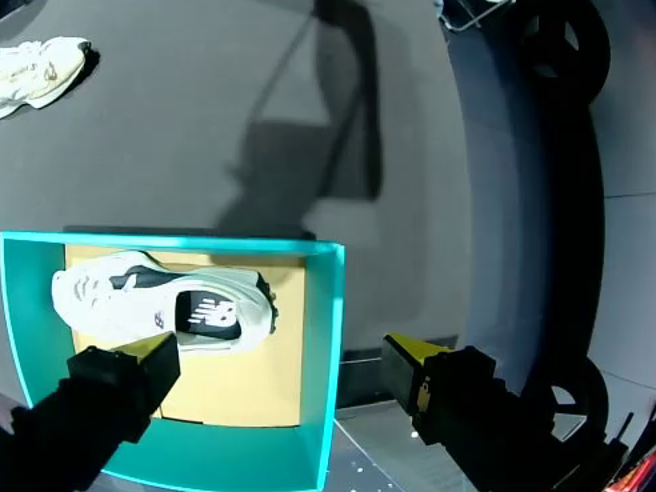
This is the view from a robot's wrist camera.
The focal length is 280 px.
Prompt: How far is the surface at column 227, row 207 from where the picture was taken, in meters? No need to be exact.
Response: The depth is 0.34 meters.

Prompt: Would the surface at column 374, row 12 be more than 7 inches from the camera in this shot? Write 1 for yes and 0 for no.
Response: 1

